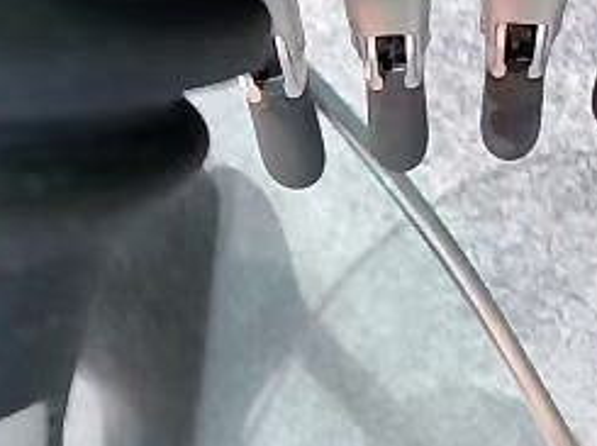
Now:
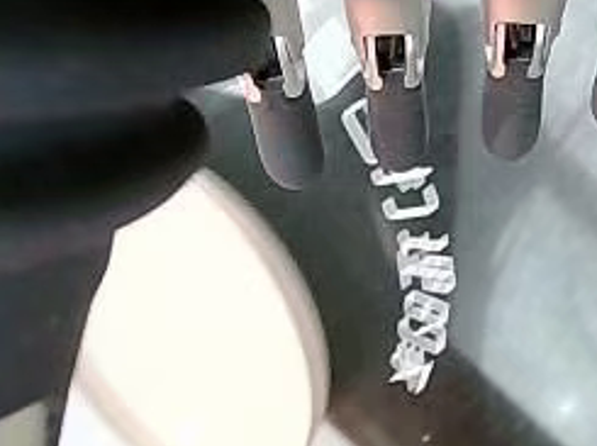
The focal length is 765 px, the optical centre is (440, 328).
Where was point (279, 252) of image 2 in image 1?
out of view
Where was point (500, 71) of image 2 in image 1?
on the gripper
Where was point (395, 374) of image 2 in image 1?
out of view
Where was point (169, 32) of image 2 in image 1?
on the gripper
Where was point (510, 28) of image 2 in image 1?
on the gripper
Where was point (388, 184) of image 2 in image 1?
out of view
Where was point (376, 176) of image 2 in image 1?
out of view
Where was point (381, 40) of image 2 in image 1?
on the gripper
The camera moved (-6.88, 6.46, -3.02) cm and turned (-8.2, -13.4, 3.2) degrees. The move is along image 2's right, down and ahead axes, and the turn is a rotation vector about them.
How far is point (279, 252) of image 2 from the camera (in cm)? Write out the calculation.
Match in image 1: out of view, so can't triangulate
Depth by eye ≈ 32.0 cm
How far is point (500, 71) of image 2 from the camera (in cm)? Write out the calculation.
Match in image 1: it moves with the camera, so can't triangulate
Depth by eye ≈ 14.2 cm
